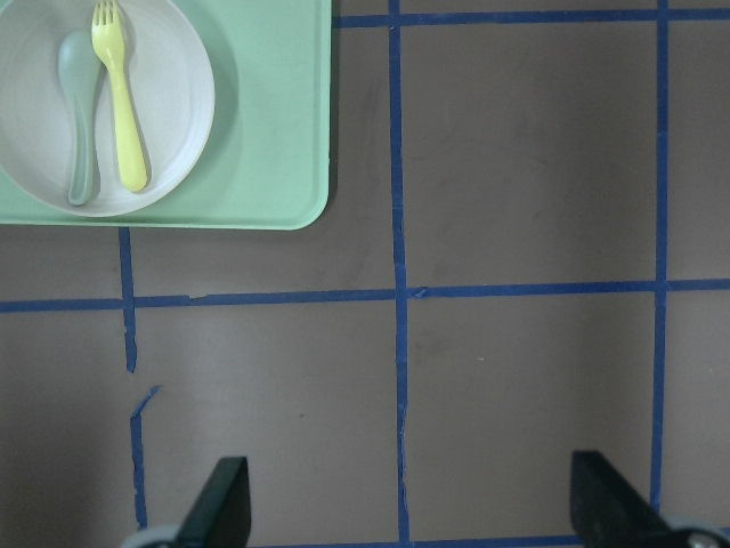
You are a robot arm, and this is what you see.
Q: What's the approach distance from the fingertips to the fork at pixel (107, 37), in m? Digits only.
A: 0.300
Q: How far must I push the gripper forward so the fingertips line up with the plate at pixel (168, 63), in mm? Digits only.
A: 315
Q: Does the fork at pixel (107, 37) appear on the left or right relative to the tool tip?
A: left
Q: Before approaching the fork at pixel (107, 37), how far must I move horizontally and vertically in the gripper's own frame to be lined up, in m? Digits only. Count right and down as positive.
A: -0.230, -0.226
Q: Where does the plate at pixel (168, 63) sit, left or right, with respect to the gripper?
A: left
